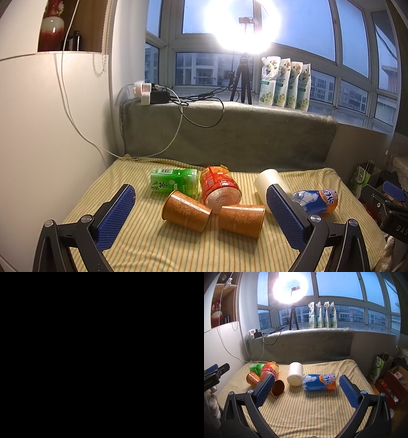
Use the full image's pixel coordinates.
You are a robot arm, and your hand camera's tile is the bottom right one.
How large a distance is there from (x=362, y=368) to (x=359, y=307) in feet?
3.430

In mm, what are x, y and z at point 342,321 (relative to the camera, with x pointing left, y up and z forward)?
(-571, 499, 1089)

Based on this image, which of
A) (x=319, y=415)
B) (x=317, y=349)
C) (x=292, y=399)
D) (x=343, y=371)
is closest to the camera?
(x=319, y=415)

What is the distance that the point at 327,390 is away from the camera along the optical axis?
0.267 meters

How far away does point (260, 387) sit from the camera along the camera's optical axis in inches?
2.74

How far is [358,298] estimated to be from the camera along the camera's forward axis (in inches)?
33.69

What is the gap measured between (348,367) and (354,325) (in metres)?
1.023

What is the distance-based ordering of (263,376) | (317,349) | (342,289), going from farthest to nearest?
(342,289) → (317,349) → (263,376)

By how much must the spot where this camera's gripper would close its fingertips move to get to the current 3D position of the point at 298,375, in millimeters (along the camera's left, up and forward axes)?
(30, -51, 162)

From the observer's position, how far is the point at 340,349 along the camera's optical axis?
470 millimetres

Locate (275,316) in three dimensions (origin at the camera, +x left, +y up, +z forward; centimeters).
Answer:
(50.1, 58.3, 109.2)

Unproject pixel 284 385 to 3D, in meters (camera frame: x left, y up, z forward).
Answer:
(0.090, -0.131, 0.290)

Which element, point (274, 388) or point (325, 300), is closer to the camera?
point (274, 388)

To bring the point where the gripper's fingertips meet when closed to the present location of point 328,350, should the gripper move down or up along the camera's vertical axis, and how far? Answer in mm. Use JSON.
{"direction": "up", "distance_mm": 49}

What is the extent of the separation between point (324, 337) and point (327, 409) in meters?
0.372

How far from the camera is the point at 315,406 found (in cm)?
21.3

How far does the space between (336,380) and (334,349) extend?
22.1 cm

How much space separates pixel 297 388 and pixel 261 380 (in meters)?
0.165

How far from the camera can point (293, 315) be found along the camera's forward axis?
0.534 meters

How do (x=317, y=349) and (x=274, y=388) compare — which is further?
(x=317, y=349)

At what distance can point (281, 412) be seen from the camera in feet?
0.633

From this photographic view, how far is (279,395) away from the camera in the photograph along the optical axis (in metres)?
0.262

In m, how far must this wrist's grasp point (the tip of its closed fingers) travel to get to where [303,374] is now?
0.263

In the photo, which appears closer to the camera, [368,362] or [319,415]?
[319,415]

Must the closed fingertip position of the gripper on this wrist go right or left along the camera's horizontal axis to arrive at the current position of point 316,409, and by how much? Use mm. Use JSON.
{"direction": "right", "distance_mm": 30}

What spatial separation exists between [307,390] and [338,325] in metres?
0.522

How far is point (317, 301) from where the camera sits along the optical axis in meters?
0.968
